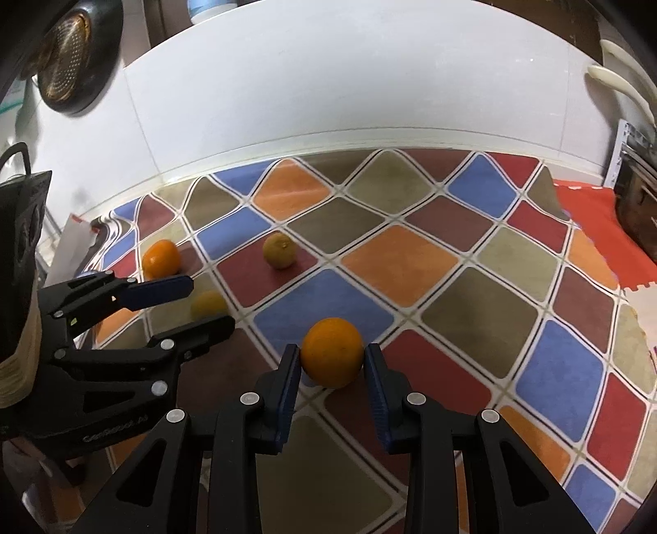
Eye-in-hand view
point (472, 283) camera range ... 0.163 meters
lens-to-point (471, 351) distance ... 0.130 meters
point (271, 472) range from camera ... 0.100 meters
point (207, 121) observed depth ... 0.237 meters
